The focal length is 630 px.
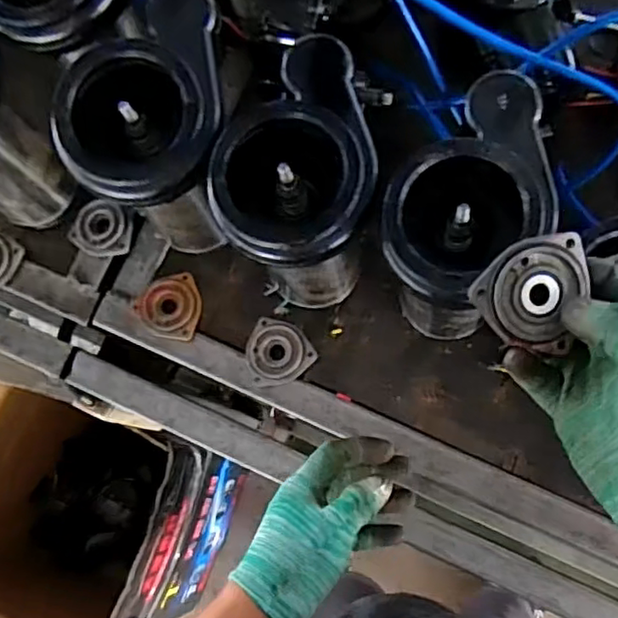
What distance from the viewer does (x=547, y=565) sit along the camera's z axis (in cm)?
52.0

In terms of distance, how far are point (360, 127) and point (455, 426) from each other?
0.28 meters

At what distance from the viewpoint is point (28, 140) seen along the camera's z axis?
25.35 inches

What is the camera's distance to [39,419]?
125.1cm

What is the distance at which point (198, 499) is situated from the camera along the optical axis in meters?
1.11

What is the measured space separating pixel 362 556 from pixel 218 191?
969 millimetres

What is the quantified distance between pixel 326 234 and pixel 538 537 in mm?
326

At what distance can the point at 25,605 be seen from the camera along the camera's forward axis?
1.18 m

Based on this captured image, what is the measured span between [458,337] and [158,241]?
325 mm

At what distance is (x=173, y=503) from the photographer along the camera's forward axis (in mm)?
1008

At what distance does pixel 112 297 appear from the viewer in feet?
2.24

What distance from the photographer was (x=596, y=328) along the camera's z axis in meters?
0.32

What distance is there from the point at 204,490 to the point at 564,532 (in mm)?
756

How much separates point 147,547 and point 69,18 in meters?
0.71

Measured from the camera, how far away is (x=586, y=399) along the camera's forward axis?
0.36 meters

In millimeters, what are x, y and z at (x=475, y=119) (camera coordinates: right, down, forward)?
(122, -129, 480)

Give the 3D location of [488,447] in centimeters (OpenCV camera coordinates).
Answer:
(17.1, 13.4, 57.3)

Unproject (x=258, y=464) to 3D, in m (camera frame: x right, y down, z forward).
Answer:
(-0.048, 0.157, 0.608)
